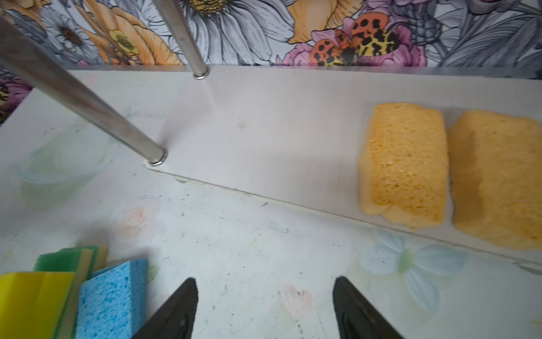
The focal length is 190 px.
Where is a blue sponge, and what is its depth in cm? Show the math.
Position in the image: (111, 294)
Endpoints: (79, 297), (144, 300)
Span in pixels = √((144 - 79)² + (300 - 297)²) = 65 px
Real span ≈ 8.8 cm
Distance = focal length · real span / span in pixels = 190 · 8.8 / 65 = 25.7 cm
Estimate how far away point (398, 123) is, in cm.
19.1
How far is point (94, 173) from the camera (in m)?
0.376
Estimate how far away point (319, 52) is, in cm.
37.8
